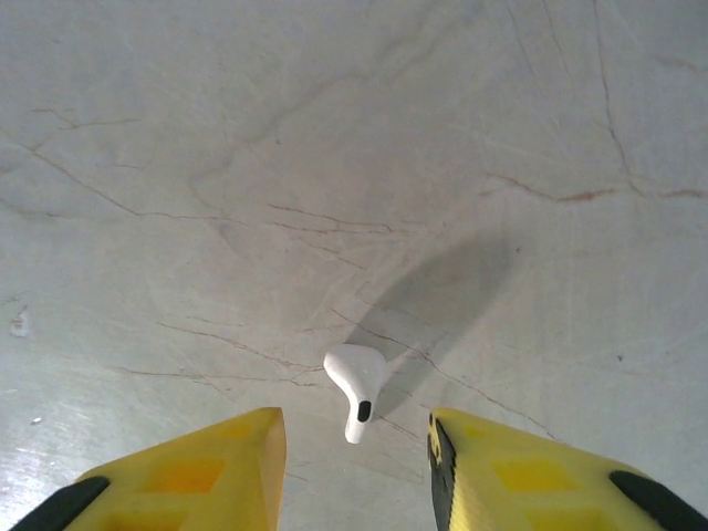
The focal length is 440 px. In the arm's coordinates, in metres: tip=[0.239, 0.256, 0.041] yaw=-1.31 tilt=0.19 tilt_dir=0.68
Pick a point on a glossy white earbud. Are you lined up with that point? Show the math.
Glossy white earbud: at (355, 367)
Spot straight below the gripper: (362, 366)
Error right in the picture ≈ -0.002 m
Error up in the picture ≈ 0.000 m
Picture right, in the arm's axes = (cos(yaw), sin(yaw)) = (cos(-1.31), sin(-1.31)) = (0.258, -0.966)
Picture up, in the arm's axes = (-sin(yaw), cos(yaw)) = (0.966, 0.258)
Move = error right × picture right + error up × picture up = -0.002 × (0.258, -0.966) + 0.000 × (0.966, 0.258) = (-0.001, 0.002) m
Goal = tip + move = (0.239, 0.256) + (-0.001, 0.002) = (0.238, 0.258) m
Distance to move = √((-0.001)² + 0.002²) = 0.002 m
Lined up (within 0.02 m)? 0.002 < 0.02, so yes
